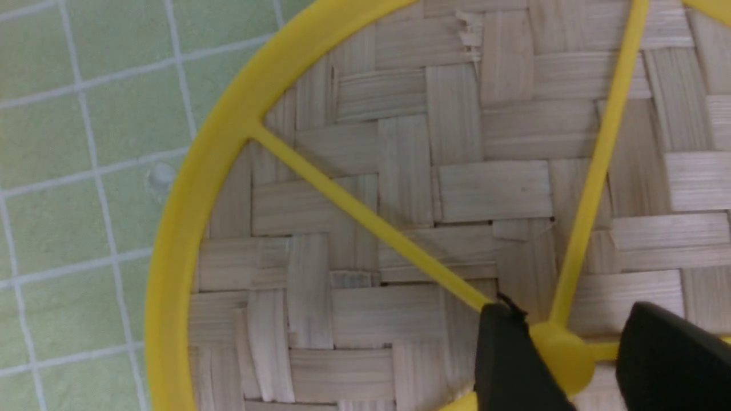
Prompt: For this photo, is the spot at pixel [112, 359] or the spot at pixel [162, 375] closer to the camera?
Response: the spot at pixel [162, 375]

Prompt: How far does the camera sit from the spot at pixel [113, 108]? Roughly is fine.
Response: 24 centimetres

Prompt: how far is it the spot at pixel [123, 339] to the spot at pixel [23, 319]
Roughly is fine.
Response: 5 centimetres

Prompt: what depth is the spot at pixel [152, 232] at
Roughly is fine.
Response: 23 centimetres

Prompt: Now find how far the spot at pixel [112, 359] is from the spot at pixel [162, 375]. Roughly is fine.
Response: 10 centimetres

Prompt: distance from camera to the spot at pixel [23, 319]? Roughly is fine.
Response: 24 centimetres

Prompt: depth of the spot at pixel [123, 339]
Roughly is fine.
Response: 23 centimetres

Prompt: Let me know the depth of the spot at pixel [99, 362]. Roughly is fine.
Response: 23 centimetres

